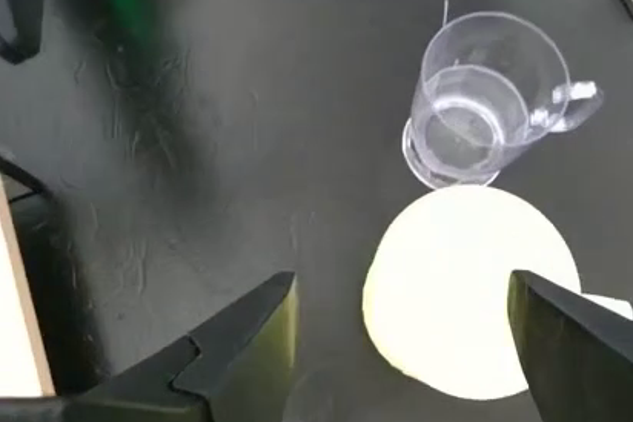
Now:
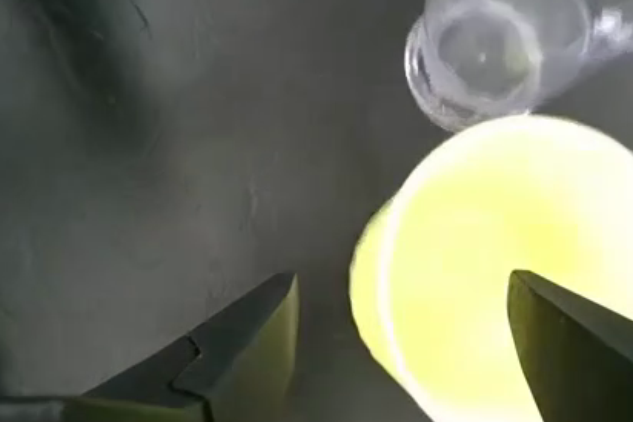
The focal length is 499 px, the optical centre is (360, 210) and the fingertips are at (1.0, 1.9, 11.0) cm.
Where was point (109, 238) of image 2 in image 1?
[194, 269]
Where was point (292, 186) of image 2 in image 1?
[323, 232]
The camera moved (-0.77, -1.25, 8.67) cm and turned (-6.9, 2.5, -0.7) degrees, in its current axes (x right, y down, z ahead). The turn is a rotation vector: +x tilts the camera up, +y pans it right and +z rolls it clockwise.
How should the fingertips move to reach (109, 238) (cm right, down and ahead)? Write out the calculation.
Same point in image 1: (194, 269)
Lens distortion: small
Without the rotation = (194, 269) rotated by (6.9, -2.5, 0.7) degrees = (170, 207)
Parallax in x = 170 - 109 = 61 px
Pixels from centre = 170 - 360 = -190 px
Depth = (focal length · move right - pixels from centre · move ahead) / parallax = (499 · (-0.77) - (-190) · 8.67) / 61 = (-384.23 - (-1647.3)) / 61 = 1263.07 / 61 = 20.7 cm
Right of the camera = (x - centre x) · depth / focal length = (109 - 360) · 20.7 / 499 = -10.4 cm
Down from the camera = (y - centre y) · depth / focal length = (238 - 210) · 20.7 / 499 = 1.2 cm
From the fingertips = (right, down, depth) - fingertips = (-10.4, 1.2, 20.7) - (1.0, 1.9, 11.0) = (-11.4, -0.7, 9.7) cm
If I closed now, would that point be between the fingertips? no
